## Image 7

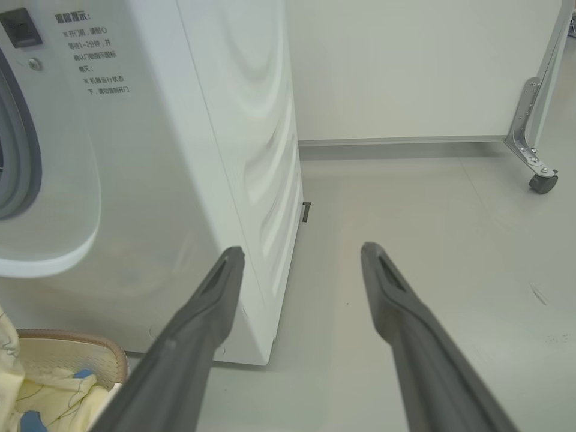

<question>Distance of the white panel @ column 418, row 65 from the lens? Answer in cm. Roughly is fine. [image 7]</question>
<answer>About 72 cm.</answer>
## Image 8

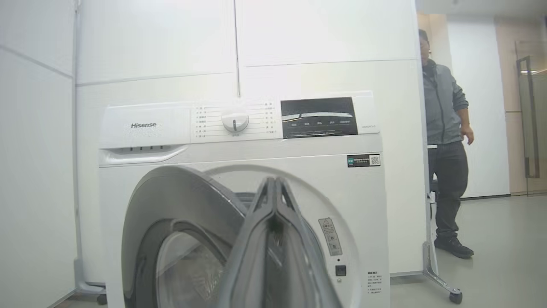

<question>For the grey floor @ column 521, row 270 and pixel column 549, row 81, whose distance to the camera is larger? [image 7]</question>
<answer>Pixel column 549, row 81.</answer>
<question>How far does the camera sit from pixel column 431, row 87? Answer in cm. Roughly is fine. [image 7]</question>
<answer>Depth: 75 cm.</answer>
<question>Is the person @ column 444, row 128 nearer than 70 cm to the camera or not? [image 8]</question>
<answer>no</answer>
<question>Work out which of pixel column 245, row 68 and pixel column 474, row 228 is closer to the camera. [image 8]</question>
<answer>Pixel column 245, row 68, I think.</answer>
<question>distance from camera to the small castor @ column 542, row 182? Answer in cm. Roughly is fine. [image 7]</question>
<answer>Estimated at 68 cm.</answer>
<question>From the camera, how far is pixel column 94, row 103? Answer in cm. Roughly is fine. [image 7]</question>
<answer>About 20 cm.</answer>
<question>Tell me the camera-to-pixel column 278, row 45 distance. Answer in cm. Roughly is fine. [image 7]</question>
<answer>Close to 46 cm.</answer>
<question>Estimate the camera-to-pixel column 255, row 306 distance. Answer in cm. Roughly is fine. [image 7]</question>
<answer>That's 38 cm.</answer>
